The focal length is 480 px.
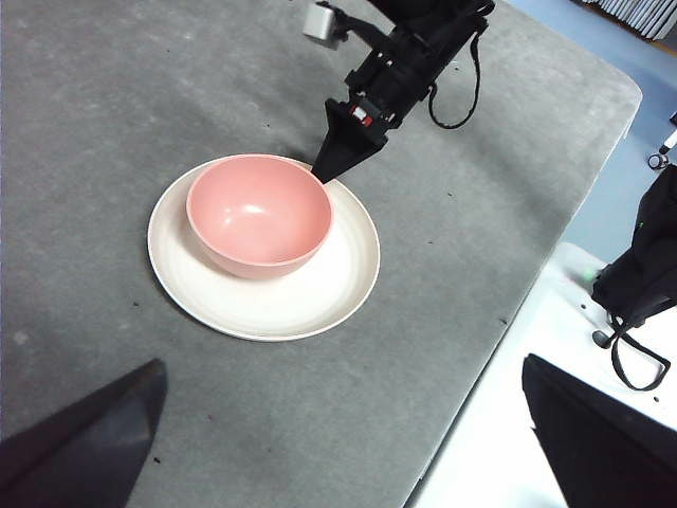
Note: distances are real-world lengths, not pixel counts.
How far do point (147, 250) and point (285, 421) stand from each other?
0.19 m

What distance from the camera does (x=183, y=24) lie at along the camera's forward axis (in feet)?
2.00

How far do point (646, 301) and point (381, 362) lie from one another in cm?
27.2

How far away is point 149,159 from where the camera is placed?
47.5cm

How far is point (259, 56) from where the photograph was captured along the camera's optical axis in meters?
0.61

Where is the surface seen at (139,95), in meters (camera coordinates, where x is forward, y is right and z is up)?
(0.520, -0.223, 0.171)

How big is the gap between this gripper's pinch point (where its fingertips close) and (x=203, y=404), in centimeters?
26.7

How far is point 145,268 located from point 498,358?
32.3 centimetres

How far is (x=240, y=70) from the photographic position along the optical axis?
0.59 metres

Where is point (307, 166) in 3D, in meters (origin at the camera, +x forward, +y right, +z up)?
(0.506, -0.041, 0.093)

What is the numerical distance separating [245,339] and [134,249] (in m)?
0.13

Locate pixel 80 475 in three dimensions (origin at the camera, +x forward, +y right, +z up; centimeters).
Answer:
(8.9, -4.9, -4.1)

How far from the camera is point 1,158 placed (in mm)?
433

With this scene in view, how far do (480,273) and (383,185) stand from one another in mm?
143

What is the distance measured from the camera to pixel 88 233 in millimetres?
412

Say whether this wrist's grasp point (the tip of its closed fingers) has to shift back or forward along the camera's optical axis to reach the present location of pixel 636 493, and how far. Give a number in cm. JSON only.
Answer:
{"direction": "back", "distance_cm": 4.3}

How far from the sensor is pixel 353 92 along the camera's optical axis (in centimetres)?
43.4

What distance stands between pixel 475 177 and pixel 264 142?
25.3 centimetres

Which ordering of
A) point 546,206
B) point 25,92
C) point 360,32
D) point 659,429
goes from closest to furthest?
point 659,429, point 360,32, point 25,92, point 546,206

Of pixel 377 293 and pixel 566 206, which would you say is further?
pixel 566 206

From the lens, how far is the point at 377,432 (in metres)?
0.38

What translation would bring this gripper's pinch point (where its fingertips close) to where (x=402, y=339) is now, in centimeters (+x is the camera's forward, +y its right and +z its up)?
(30.6, 4.9, -4.6)

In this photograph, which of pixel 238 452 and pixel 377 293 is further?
pixel 377 293

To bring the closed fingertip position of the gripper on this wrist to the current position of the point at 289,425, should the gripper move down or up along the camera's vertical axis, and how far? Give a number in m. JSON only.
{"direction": "down", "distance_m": 0.099}

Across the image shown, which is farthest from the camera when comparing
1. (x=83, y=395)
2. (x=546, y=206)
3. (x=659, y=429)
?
(x=546, y=206)

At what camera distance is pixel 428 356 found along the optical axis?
1.394 ft

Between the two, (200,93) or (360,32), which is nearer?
(360,32)
